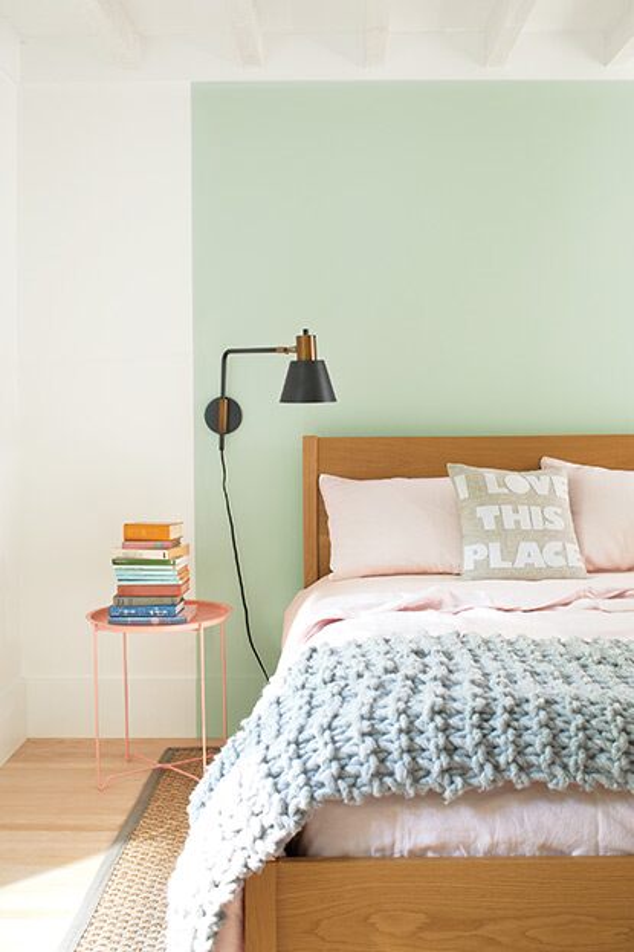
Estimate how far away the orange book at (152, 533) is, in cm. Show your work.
Opposite edges: (122, 533), (183, 532)
Real size ≈ 19.2 cm
Size in pixels = √((183 - 122)² + (533 - 532)²) = 61 px
Focal length ≈ 1030 px
Distance = focal length × real size / size in pixels = 1030 × 19.2 / 61 = 324.2 cm
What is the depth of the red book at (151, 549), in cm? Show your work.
Opposite edges: (119, 551), (187, 549)
Real size ≈ 21.3 cm
Size in pixels = √((187 - 119)² + (551 - 549)²) = 68 px
Distance = focal length × real size / size in pixels = 1030 × 21.3 / 68 = 322.6 cm
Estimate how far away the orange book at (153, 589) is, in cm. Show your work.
Opposite edges: (116, 593), (189, 588)
Real size ≈ 22.3 cm
Size in pixels = √((189 - 116)² + (593 - 588)²) = 73 px
Distance = focal length × real size / size in pixels = 1030 × 22.3 / 73 = 314.6 cm
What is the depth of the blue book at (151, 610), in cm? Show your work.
Opposite edges: (107, 611), (185, 610)
Real size ≈ 23.5 cm
Size in pixels = √((185 - 107)² + (611 - 610)²) = 78 px
Distance = focal length × real size / size in pixels = 1030 × 23.5 / 78 = 310.3 cm
